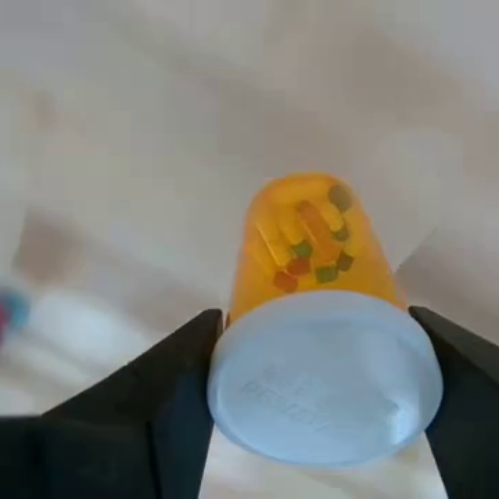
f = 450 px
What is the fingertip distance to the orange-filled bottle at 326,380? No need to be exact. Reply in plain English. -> Straight-line range from the fingertips to the orange-filled bottle at 326,380: 3 centimeters.
